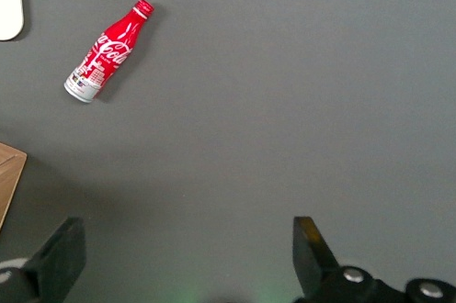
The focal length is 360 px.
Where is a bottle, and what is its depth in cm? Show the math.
Pixel: (114, 46)
Edge pixels: (74, 96), (147, 3)
Apparent size = √((147 − 74)² + (96 − 3)²) = 118 px
Actual size ≈ 18.6 cm
Depth = focal length × actual size / apparent size = 360 × 18.6 / 118 = 56.7 cm
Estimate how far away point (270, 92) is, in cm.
60.6
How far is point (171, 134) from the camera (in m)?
0.616
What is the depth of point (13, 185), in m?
0.601
